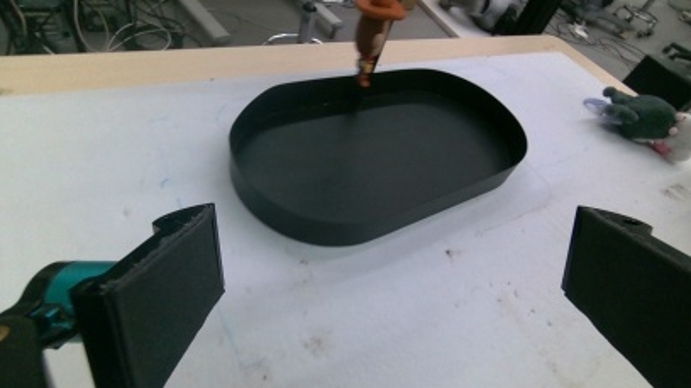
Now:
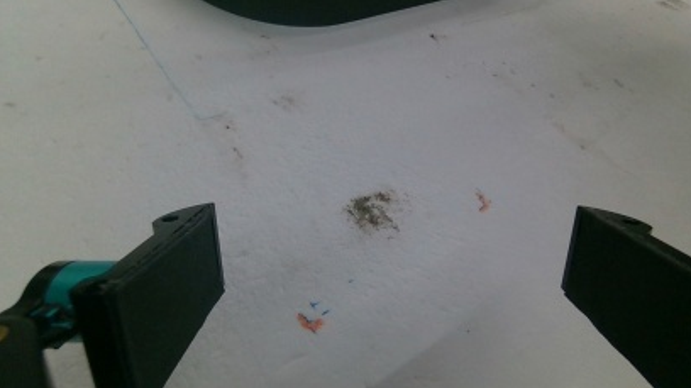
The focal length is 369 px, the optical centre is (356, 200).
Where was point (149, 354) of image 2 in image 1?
on the gripper
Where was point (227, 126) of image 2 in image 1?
[265, 375]
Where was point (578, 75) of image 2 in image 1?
hidden
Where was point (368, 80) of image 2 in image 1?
[387, 313]
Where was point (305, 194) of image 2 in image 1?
out of view
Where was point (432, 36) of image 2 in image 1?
[448, 252]
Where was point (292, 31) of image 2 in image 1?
[327, 253]
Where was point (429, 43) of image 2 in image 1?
[444, 261]
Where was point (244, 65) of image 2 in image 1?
[284, 298]
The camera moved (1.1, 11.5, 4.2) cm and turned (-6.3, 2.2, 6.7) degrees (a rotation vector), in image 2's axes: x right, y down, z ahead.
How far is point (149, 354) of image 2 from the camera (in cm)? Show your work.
In image 1: it moves with the camera, so can't triangulate
Depth ~ 6.3 cm
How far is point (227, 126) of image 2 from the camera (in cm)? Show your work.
In image 1: (265, 375)
Lens distortion: small
Without the rotation = (265, 375) rotated by (6.3, -2.2, -6.7) degrees = (272, 339)
Shift in y = 339 - 126 = 213 px
Pixels from centre = 339 - 200 = 139 px
Depth = (focal length * move down - pixels from centre * move ahead) / shift = (369 * 11.5 - 139 * 4.2) / 213 = (4243.5 - 583.8) / 213 = 3659.7 / 213 = 17.2 cm
